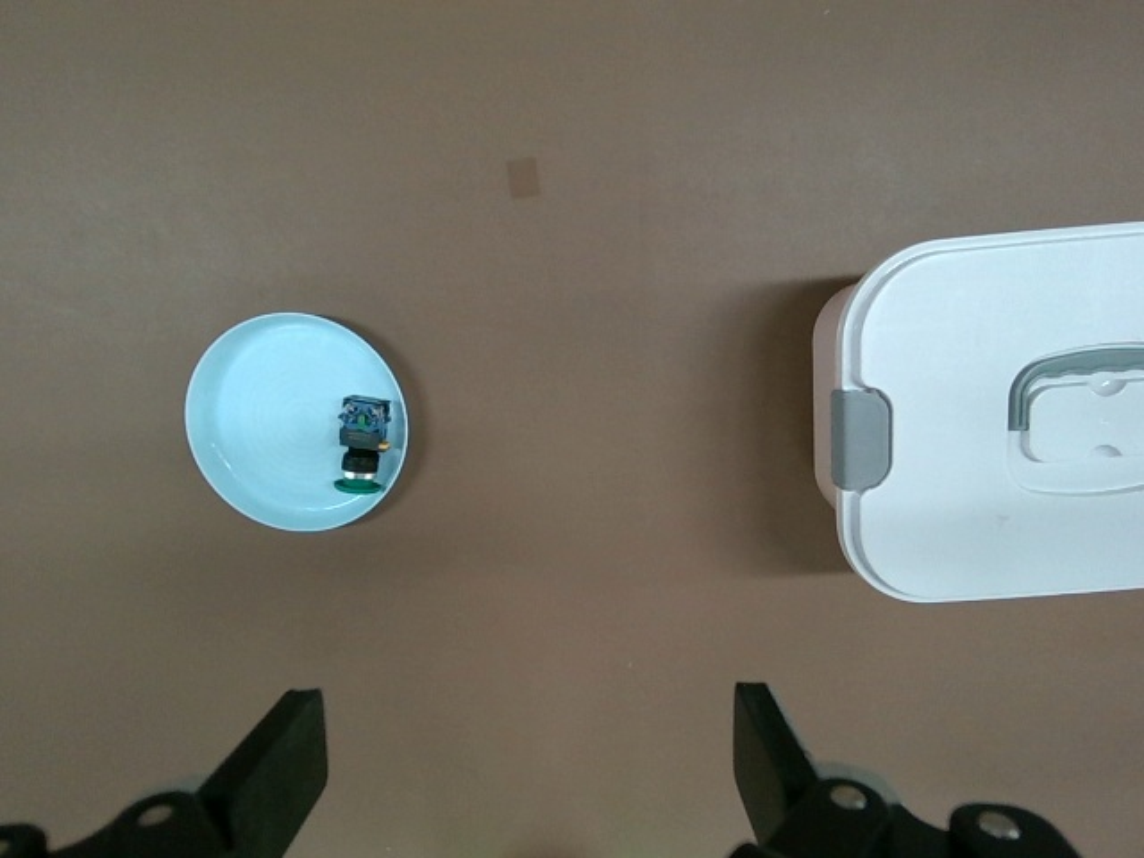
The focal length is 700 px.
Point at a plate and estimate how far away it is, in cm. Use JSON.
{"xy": [269, 385], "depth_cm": 58.1}
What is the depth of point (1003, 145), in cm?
54.6
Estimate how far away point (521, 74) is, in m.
0.535
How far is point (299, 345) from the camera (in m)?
0.574
